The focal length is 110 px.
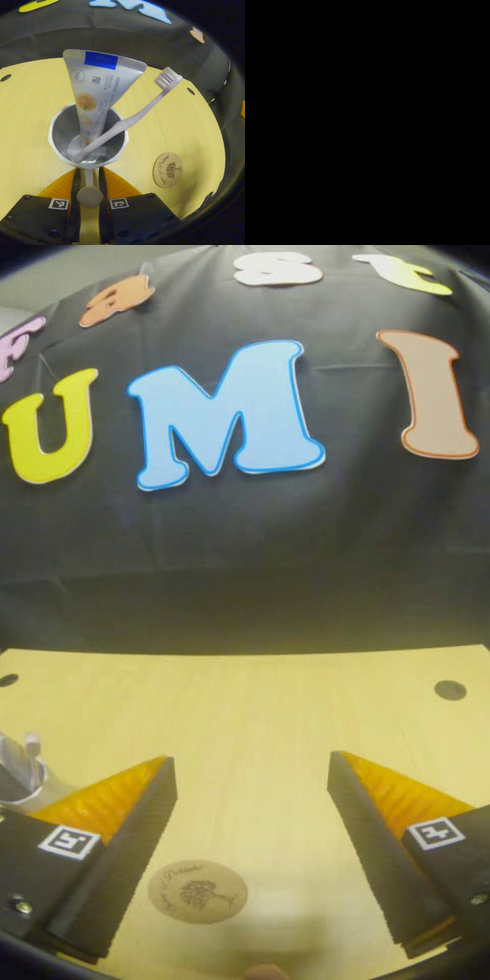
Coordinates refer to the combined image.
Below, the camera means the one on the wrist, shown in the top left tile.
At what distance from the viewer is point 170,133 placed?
0.275 meters

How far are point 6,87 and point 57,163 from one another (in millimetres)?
351

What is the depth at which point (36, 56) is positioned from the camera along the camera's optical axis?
12.59 inches

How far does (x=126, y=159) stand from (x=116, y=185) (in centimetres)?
10.7

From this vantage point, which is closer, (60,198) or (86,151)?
(60,198)

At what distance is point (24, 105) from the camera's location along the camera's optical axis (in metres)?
0.185

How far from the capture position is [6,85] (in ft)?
0.633

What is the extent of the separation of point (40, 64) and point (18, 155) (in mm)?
409

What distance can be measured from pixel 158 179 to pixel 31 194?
25.2cm

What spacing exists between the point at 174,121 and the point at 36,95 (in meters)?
0.400

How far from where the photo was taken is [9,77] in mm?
212

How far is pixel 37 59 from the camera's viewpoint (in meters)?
0.336

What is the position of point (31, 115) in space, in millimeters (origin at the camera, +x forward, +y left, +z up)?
(180, 200, 21)

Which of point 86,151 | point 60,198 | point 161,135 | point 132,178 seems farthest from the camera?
point 161,135

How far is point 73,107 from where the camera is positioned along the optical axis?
10.8 cm

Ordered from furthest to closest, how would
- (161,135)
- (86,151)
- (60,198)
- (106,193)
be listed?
(161,135), (86,151), (106,193), (60,198)

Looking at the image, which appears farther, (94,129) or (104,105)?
(94,129)

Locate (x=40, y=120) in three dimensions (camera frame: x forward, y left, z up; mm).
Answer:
(182, 170, 6)

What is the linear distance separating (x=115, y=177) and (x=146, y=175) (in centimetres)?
11.0

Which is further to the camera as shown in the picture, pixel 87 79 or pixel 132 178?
pixel 132 178

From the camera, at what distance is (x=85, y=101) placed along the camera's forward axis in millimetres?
77

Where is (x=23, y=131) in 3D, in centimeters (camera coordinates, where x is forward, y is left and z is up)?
(15.4, 19.9, -2.1)

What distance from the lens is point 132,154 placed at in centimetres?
21.2
